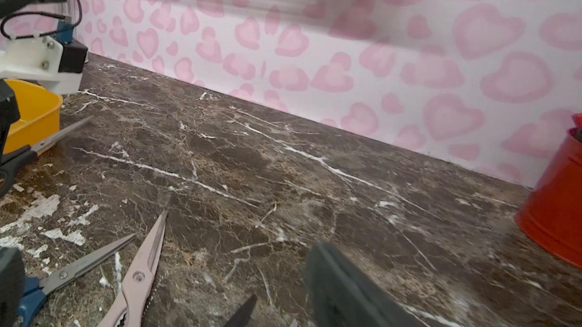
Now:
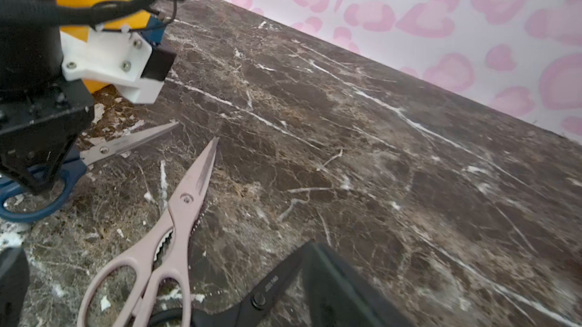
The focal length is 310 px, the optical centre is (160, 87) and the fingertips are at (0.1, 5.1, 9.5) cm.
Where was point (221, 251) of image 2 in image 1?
[173, 323]
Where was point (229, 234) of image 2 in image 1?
[180, 304]
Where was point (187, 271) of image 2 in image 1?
out of view
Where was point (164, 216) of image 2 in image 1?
[119, 298]
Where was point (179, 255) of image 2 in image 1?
out of view
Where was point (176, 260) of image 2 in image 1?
out of view
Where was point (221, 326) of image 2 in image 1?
out of view
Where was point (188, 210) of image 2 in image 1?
[140, 288]
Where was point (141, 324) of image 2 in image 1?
out of view
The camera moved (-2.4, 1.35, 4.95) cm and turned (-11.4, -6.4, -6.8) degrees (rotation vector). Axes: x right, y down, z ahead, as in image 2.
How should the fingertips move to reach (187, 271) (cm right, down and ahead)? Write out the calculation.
In image 1: out of view, so can't triangulate
Depth by eye ≈ 21.2 cm
Right of the camera ≈ 1.8 cm
Down from the camera ≈ 11.7 cm
Offset = (right, down, depth) - fingertips = (1.8, 11.7, 21.2) - (0.1, 5.1, 9.5) = (1.7, 6.6, 11.7) cm
Between the fingers? no
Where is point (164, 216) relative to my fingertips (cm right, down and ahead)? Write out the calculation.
In image 1: (119, 298)
Lens distortion: small
Corrected for the turn = (119, 298) rotated by (11.4, 6.4, 6.8) degrees = (138, 212)
Shift in x = 138 - 164 = -26 px
Pixels from centre = 138 - 160 = -22 px
Depth = (focal length * move right - pixels from centre * move ahead) / shift = (310 * (-2.4) - (-22) * 4.95) / (-26) = (-744 - (-108.9)) / (-26) = -635.1 / (-26) = 24.4 cm
Right of the camera ≈ 0.3 cm
Down from the camera ≈ 9.5 cm
Offset = (right, down, depth) - fingertips = (0.3, 9.5, 24.4) - (0.1, 5.1, 9.5) = (0.2, 4.4, 14.9) cm
Between the fingers? no
